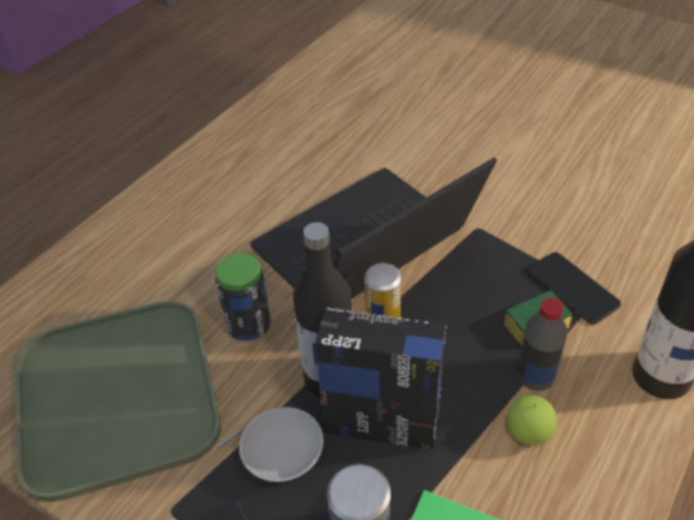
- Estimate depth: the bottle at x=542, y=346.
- 105.5 centimeters.
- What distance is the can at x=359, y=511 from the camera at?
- 89.8 centimeters.
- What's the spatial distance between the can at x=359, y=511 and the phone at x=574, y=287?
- 55.7 centimeters.
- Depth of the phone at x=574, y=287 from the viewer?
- 125.2 centimeters.
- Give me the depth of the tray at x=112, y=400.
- 114.7 centimeters.
